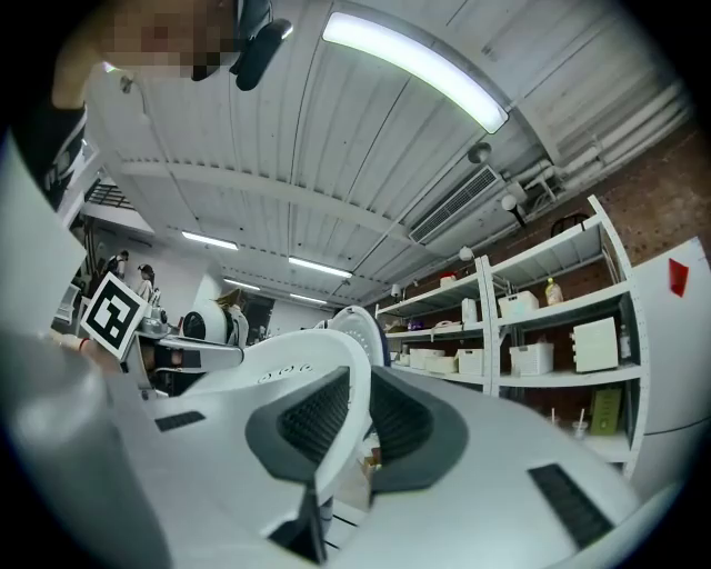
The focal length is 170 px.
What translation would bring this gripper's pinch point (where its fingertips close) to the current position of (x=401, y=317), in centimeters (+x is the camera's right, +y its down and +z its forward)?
(78.1, 52.6, 288.2)

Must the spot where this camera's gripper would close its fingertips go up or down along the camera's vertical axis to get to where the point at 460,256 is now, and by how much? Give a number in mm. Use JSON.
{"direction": "up", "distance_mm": 345}

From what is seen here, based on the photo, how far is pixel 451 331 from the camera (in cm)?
136.3

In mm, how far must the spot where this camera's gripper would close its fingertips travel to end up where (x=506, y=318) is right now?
1347

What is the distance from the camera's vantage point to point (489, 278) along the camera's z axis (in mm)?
1139

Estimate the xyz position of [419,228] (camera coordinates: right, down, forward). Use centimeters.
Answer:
(74.1, -70.8, 194.7)

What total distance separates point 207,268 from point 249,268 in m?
1.219

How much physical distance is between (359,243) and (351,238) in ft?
0.603

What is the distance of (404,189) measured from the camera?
67.20 inches

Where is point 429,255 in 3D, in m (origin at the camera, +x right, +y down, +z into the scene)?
(1.234, -0.540, 2.804)

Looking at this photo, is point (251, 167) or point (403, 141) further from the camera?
point (251, 167)

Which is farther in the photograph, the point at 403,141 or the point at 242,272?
the point at 242,272

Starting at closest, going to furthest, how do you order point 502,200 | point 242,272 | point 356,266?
1. point 502,200
2. point 356,266
3. point 242,272

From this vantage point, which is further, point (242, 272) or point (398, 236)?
point (242, 272)

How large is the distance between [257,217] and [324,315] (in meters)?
3.981

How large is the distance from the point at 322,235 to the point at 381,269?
150.0cm

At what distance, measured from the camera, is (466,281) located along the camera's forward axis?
134.9 cm

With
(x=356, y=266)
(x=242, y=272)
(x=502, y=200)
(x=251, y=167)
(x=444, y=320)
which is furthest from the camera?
(x=242, y=272)

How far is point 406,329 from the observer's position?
2.429 m

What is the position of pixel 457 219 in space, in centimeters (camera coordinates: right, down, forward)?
(109.4, -74.1, 165.2)

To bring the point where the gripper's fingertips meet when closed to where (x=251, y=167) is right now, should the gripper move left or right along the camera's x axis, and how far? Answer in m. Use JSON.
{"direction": "left", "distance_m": 1.257}

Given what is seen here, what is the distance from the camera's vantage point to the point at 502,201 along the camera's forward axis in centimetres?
112.2

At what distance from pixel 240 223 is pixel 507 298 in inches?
146.81

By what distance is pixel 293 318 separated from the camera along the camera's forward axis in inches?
207.74

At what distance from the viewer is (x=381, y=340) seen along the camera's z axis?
0.231 m

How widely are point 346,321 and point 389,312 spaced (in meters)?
2.416

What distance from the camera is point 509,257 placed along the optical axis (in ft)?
4.874
